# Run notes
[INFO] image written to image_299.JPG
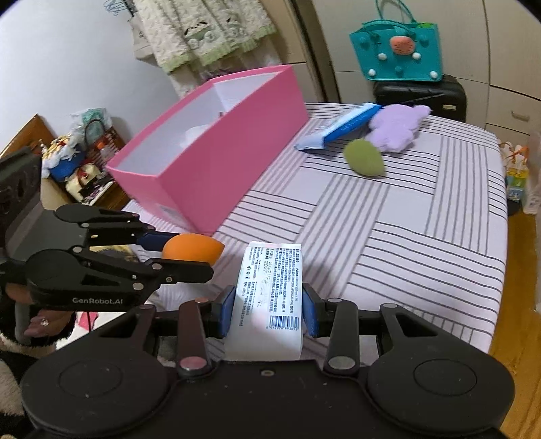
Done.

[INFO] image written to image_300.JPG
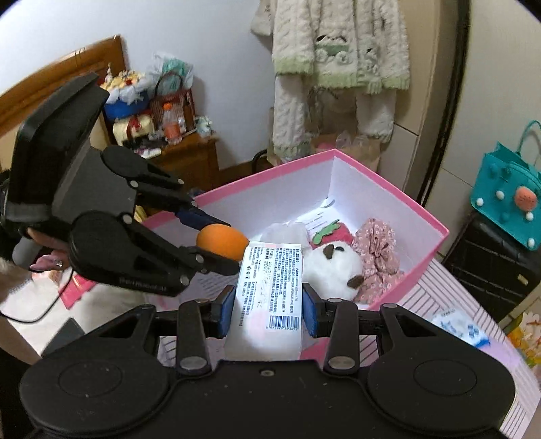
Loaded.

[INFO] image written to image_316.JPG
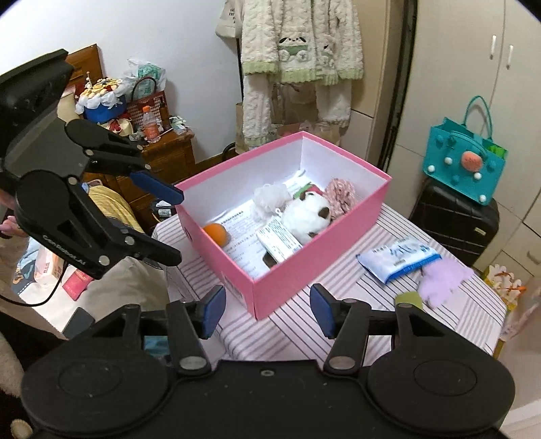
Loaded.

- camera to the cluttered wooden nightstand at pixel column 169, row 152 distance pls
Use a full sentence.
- The depth at the cluttered wooden nightstand at pixel column 169, row 152 is 100.1 cm.
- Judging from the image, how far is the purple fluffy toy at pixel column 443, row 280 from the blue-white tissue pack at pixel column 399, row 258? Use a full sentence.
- The distance of the purple fluffy toy at pixel column 443, row 280 from the blue-white tissue pack at pixel column 399, row 258 is about 8.2 cm.
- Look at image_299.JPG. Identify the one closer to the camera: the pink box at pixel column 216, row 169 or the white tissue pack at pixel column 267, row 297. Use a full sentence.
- From the camera's viewpoint, the closer of the pink box at pixel column 216, row 169 and the white tissue pack at pixel column 267, row 297 is the white tissue pack.
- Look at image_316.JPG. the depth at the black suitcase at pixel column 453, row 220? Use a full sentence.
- Seen from the camera, the black suitcase at pixel column 453, row 220 lies at a depth of 71.6 cm.
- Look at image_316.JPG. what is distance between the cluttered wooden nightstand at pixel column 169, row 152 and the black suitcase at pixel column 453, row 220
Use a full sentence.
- Measured in 3D, the distance from the cluttered wooden nightstand at pixel column 169, row 152 to the black suitcase at pixel column 453, row 220 is 116.5 cm.
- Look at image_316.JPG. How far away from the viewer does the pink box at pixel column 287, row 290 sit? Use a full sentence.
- The pink box at pixel column 287, row 290 is at a depth of 31.3 cm.
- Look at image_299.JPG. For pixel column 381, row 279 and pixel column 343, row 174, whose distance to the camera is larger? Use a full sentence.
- Comparing pixel column 343, row 174 and pixel column 381, row 279, the more distant object is pixel column 343, row 174.
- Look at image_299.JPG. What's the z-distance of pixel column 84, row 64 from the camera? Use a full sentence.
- Relative to the camera, pixel column 84, row 64 sits at a depth of 84.0 cm.
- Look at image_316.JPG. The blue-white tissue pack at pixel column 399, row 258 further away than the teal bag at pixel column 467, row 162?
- Nope.
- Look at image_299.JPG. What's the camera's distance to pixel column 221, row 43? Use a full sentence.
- The z-distance from the camera to pixel column 221, row 43 is 76.9 cm.
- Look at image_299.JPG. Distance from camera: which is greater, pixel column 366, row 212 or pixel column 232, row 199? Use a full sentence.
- Of pixel column 366, row 212 and pixel column 232, row 199, the camera is farther from pixel column 232, row 199.
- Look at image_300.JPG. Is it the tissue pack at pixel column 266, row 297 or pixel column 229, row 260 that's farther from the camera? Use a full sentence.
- Checking the tissue pack at pixel column 266, row 297 against pixel column 229, row 260, the farther from the camera turns out to be pixel column 229, row 260.
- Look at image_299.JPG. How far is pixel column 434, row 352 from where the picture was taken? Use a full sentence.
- Relative to the camera, pixel column 434, row 352 sits at a depth of 5.5 cm.
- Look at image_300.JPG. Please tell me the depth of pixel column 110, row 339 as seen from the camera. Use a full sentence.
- Pixel column 110, row 339 lies at roughly 6.3 cm from the camera.
